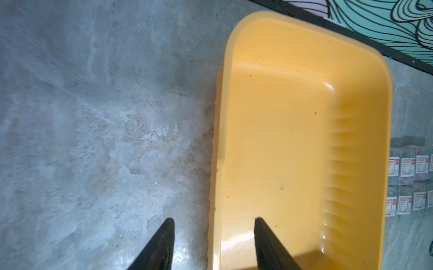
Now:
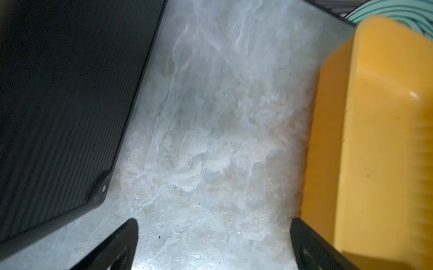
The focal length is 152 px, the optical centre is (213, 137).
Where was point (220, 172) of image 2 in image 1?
[104, 244]
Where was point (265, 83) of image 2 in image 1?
[145, 115]
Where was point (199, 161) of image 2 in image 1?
[70, 243]
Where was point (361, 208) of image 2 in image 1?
[278, 219]
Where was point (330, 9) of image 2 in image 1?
out of view
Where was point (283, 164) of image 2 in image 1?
[186, 206]
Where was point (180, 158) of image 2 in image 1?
[39, 249]
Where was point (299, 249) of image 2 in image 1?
on the gripper
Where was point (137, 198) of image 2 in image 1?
out of view
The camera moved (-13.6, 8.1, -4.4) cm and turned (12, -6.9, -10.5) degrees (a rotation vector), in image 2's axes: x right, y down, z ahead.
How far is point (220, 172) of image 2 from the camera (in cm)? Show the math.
Match in image 1: (104, 244)
Lens distortion: small, but non-square pixels can throw off triangulation
Estimated depth ≈ 20.6 cm
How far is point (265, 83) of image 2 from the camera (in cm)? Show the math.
Match in image 1: (145, 115)
Lens distortion: small
Without the rotation = (145, 115) rotated by (-12, 6.9, 10.5) degrees = (169, 137)
Disparity in x = 169 − 265 = -96 px
Pixels from centre = 169 − 213 = -44 px
Depth = (focal length × move right − pixels from centre × move ahead) ÷ disparity = (152 × (-13.6) − (-44) × (-4.4)) ÷ (-96) = (-2067.2 − 193.6) ÷ (-96) = -2260.8 ÷ (-96) = 23.6 cm
